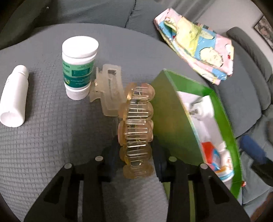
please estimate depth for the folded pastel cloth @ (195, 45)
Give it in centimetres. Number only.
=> 50.7
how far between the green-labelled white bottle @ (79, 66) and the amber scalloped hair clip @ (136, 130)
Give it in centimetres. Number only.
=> 8.7
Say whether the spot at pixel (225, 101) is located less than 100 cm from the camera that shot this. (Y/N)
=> Y
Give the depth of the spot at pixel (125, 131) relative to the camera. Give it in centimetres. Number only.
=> 10.2
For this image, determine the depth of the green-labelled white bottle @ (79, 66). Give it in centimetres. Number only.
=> 8.7
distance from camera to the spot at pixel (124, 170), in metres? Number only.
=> 0.100
